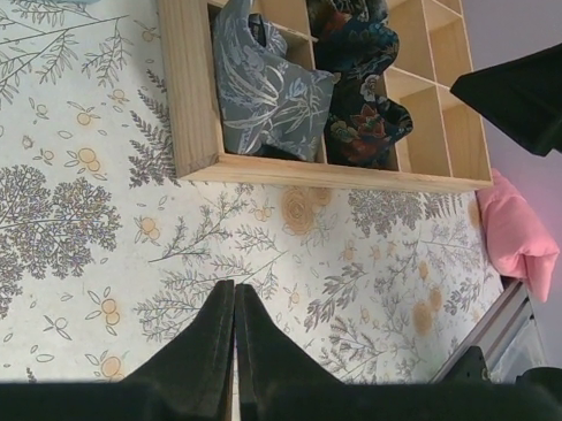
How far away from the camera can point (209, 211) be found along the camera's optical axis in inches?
14.56

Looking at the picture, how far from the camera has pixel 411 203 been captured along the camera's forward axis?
58.7 centimetres

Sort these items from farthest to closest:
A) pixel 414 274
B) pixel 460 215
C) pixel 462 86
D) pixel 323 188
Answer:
pixel 460 215
pixel 414 274
pixel 323 188
pixel 462 86

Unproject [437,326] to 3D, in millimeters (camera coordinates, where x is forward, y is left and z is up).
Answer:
(580, -179, -134)

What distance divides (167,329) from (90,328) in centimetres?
5.5

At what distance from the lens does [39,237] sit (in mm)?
275

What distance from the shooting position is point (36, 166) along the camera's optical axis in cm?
28.1

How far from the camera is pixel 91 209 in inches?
11.88

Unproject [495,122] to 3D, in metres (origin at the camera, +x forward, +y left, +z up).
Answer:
(0.313, -0.130, 0.053)

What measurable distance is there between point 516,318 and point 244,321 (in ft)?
2.431

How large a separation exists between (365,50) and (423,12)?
0.707 ft

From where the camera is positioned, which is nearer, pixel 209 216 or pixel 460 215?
pixel 209 216

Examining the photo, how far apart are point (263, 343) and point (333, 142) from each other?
0.351 meters

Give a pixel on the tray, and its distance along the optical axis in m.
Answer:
[191, 85], 0.334 m

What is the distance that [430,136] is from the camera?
57.5cm

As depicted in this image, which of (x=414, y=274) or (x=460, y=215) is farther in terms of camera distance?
(x=460, y=215)

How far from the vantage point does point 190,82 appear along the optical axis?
33.5 centimetres

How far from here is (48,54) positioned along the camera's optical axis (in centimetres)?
30.0
